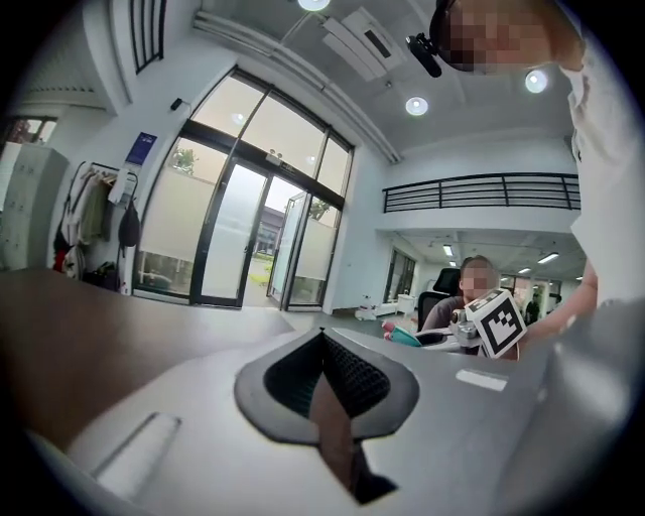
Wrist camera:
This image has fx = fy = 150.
point (344, 143) observed depth = 3.3 m.
closer one (point (314, 136), point (203, 188)) = Point (203, 188).
point (239, 146) camera depth = 1.9 m.
point (234, 228) z distance from camera = 2.1 m.
depth of point (326, 213) = 3.2 m.
